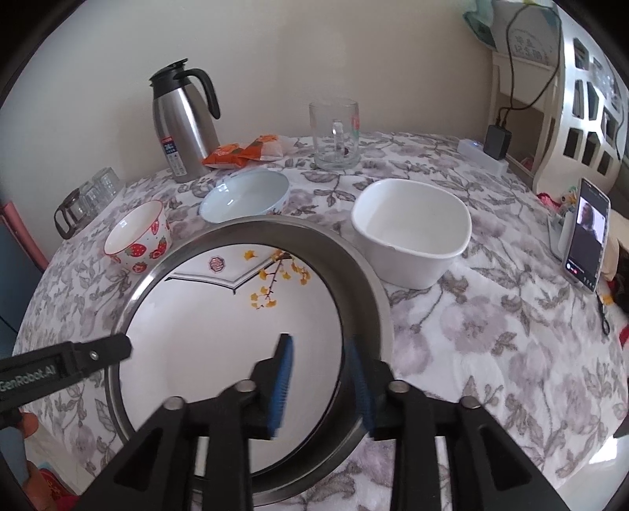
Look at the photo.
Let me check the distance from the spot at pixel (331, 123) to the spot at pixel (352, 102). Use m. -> about 0.05 m
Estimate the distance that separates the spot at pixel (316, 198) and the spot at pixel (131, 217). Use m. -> about 0.30 m
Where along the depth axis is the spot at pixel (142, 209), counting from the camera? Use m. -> about 0.30 m
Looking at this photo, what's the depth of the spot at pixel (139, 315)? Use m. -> about 0.17 m
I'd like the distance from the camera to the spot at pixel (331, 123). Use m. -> about 0.31 m
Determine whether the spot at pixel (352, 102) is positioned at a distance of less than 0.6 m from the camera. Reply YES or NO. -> YES
